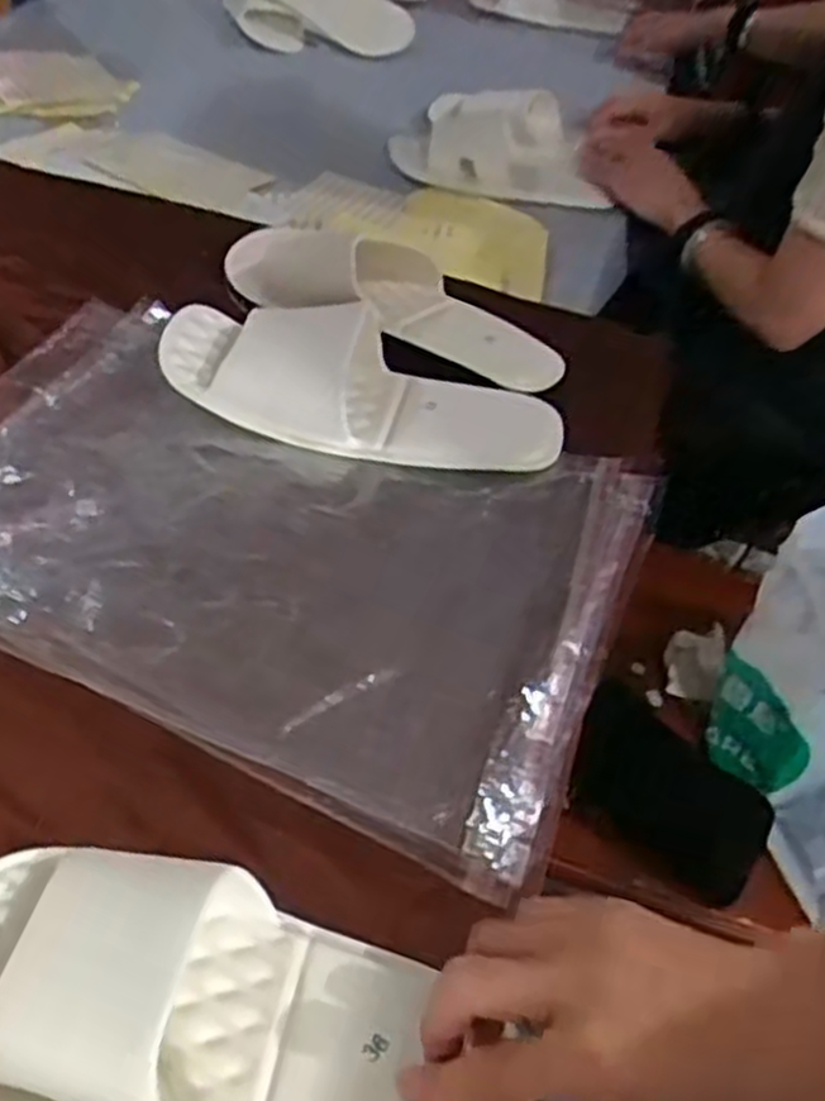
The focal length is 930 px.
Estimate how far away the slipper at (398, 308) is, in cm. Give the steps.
Opposite edges: (225, 254), (566, 368)
Physical size parallel to the image plane ≈ 26.2 cm
Size in pixels = √((566 − 225)² + (368 − 254)²) = 360 px
Distance from the camera = focal length × physical size ÷ size in pixels = 930 × 26.2 ÷ 360 = 67.7 cm
